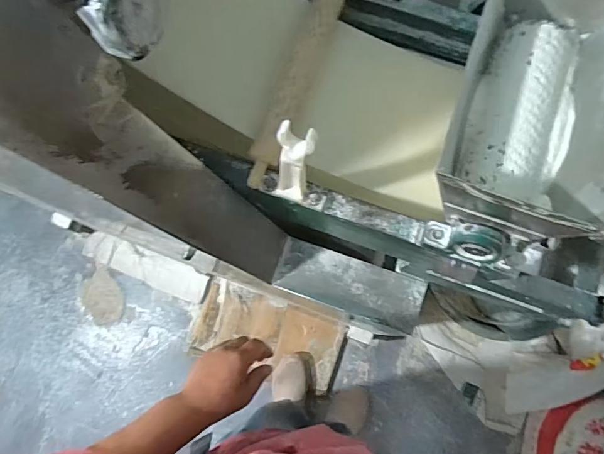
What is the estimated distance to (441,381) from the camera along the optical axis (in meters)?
1.247

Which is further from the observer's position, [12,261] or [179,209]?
[12,261]

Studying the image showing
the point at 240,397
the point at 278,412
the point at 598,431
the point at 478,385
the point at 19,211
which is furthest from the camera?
the point at 19,211

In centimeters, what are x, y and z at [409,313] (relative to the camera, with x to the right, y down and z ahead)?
(18.7, 15.1, 74.3)

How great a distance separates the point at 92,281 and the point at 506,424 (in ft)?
4.225

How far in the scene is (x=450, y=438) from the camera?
1216 millimetres

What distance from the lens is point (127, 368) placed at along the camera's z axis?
1276 mm

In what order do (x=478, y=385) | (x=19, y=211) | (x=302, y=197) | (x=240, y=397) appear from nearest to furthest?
(x=240, y=397) < (x=302, y=197) < (x=478, y=385) < (x=19, y=211)

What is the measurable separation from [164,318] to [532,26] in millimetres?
1169

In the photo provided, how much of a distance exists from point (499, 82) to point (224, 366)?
1.607 feet

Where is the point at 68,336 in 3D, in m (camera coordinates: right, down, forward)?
(-0.713, 0.333, 1.300)

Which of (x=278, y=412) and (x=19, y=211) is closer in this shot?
(x=278, y=412)

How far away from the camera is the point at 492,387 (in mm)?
1216

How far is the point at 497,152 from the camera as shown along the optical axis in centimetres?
51.0

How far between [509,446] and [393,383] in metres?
0.345

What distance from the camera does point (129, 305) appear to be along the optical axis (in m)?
1.287

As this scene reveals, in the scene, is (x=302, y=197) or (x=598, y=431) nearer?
(x=302, y=197)

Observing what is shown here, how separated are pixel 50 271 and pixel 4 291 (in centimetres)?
15.0

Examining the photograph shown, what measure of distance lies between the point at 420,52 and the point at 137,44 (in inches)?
20.18

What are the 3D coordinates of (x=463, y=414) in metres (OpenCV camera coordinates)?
(0.463, 0.537, 1.223)

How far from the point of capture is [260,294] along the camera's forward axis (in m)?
1.272

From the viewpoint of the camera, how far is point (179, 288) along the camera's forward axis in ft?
4.285

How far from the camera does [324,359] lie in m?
1.221
